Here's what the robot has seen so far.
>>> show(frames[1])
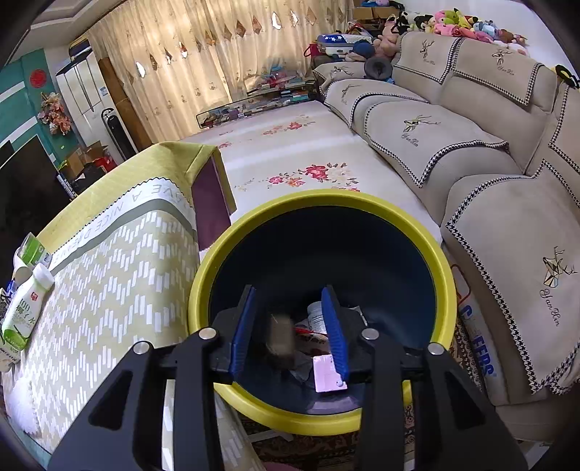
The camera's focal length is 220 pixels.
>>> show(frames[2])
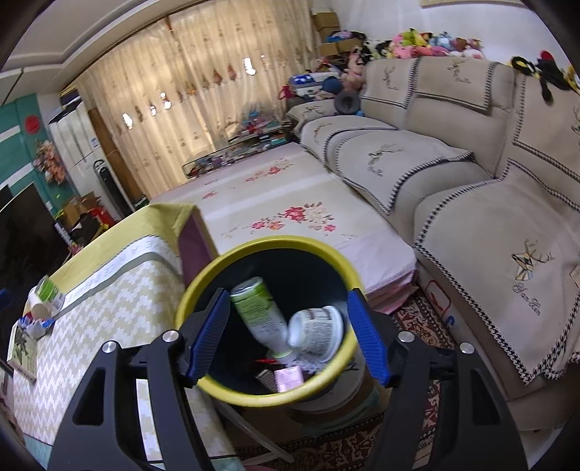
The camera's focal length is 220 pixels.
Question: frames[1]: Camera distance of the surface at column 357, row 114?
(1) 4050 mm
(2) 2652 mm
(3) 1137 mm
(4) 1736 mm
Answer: 3

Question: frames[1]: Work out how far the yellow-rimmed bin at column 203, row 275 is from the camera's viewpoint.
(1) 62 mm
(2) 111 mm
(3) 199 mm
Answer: 3

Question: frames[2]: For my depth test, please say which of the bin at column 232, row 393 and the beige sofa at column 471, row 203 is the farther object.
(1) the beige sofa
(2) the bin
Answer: 1

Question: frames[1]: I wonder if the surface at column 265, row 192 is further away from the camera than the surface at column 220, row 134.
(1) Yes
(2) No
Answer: 2

